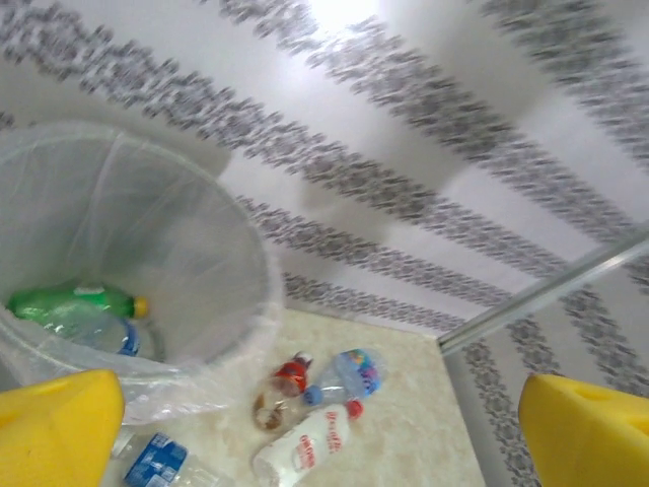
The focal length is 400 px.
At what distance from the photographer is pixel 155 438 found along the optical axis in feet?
1.565

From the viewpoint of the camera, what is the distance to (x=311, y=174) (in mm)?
527

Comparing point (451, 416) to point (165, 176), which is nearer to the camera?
point (165, 176)

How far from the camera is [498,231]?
0.699 meters

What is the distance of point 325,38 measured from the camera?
1.267ft

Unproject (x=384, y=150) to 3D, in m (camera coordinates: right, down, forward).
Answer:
(0.086, -0.124, 0.513)

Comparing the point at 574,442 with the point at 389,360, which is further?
the point at 389,360

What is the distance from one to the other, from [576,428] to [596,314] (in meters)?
0.882

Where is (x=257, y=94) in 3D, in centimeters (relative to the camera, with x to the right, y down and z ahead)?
(-6.5, -16.1, 42.3)

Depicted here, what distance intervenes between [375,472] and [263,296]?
48.6cm

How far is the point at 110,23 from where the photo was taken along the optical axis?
1.134 feet

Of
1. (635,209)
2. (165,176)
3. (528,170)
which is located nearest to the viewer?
(165,176)

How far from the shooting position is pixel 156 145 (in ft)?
1.426

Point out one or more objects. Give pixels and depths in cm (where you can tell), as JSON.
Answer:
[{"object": "green bottle", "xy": [76, 301], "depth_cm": 52.0}, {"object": "clear bottle", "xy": [96, 333]}]

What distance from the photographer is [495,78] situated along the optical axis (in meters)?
0.452

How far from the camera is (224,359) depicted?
1.102 feet

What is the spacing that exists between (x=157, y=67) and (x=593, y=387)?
1.374 feet

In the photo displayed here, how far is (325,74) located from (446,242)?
40.0 centimetres
